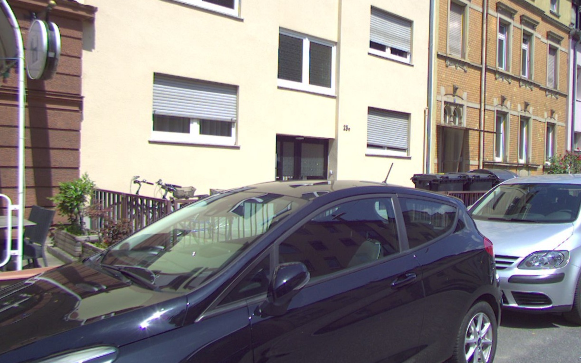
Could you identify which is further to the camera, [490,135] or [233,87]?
[490,135]

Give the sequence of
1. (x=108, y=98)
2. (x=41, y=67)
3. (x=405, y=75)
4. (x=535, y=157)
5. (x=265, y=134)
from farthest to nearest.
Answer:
(x=535, y=157) > (x=405, y=75) > (x=265, y=134) > (x=108, y=98) > (x=41, y=67)

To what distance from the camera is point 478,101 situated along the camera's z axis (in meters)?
16.6

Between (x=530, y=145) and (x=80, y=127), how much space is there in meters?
17.3

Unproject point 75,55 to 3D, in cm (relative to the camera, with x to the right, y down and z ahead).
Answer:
(-367, -208, 817)

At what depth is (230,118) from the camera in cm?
1041

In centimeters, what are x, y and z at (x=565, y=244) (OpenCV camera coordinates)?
(281, 62, 474)

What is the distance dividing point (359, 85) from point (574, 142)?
1463cm

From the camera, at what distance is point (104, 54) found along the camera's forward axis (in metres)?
8.65

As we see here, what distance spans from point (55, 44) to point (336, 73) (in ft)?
23.7

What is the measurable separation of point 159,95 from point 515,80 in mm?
14423

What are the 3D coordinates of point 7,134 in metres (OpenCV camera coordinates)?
(-4.46, -0.71, 7.59)

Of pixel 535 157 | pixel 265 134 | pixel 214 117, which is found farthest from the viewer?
pixel 535 157

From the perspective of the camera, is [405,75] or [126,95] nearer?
[126,95]

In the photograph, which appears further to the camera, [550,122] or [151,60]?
[550,122]

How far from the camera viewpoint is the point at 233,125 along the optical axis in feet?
34.5

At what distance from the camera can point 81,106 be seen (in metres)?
8.32

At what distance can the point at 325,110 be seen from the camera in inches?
478

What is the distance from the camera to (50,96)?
312 inches

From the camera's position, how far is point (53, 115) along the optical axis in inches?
314

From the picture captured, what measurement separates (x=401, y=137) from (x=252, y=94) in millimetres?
5516

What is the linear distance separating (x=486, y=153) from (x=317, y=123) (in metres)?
8.02

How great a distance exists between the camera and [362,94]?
12.8m
